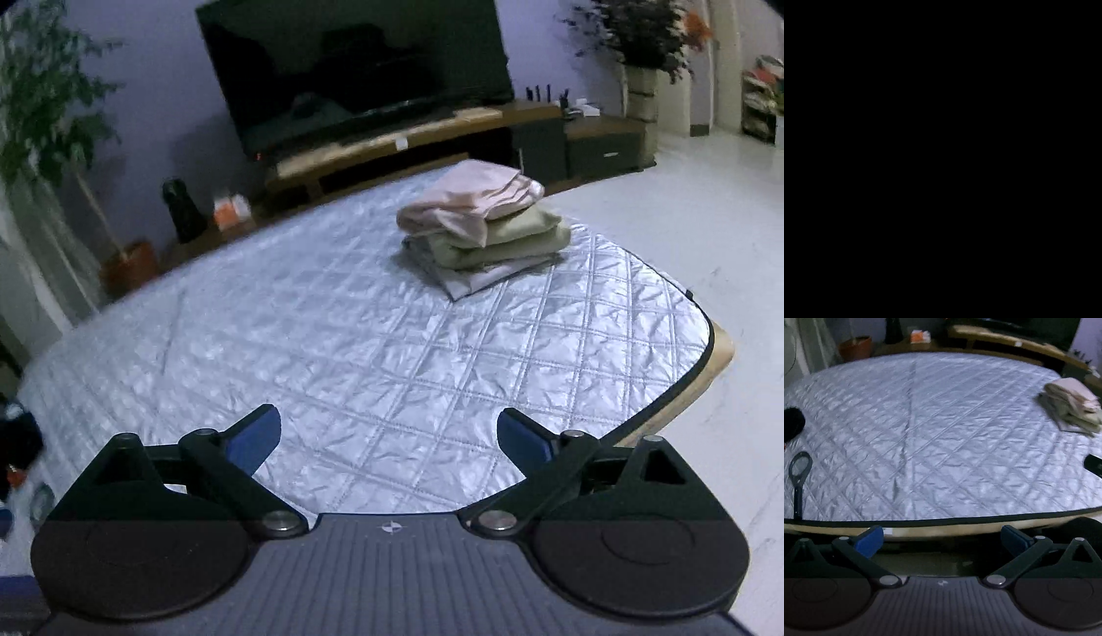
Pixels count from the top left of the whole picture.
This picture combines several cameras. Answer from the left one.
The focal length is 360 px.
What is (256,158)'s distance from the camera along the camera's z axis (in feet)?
3.679

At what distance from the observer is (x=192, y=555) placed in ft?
0.140

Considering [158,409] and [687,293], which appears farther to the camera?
[158,409]

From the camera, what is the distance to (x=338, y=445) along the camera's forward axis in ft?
1.015

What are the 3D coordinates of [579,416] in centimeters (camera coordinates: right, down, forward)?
(15.8, 7.3, 27.2)

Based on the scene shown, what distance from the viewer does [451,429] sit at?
0.972 ft

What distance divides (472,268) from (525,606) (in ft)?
1.350

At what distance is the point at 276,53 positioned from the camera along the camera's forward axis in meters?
0.912

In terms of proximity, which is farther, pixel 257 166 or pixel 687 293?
pixel 257 166

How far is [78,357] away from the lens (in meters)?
0.557

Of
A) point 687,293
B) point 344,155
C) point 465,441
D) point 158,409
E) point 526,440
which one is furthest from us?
point 344,155

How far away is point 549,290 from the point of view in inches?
15.41

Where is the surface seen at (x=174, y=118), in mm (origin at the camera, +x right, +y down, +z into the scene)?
(-885, -868, 1123)

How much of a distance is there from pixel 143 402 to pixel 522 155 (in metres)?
1.419

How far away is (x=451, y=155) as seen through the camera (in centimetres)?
122.9

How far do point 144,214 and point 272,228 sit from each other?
1.058m

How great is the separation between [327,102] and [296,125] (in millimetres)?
137
